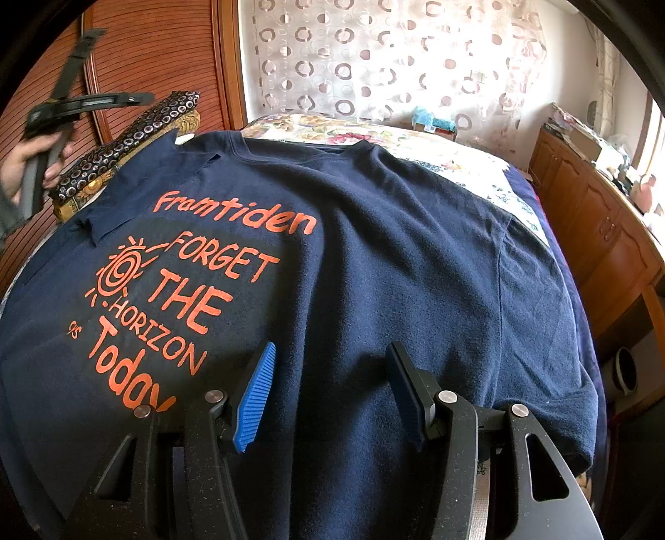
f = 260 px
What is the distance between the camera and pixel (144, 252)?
The depth is 176mm.
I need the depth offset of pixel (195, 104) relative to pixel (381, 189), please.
I'd say 114mm.
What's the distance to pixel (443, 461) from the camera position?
Approximately 49mm.
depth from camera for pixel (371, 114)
1657mm, roughly.
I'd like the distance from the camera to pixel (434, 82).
1313mm from the camera.
